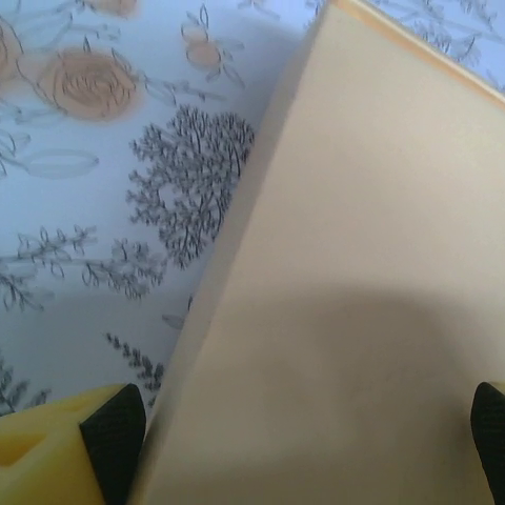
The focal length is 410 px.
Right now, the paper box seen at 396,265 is 38 millimetres from the gripper tips.
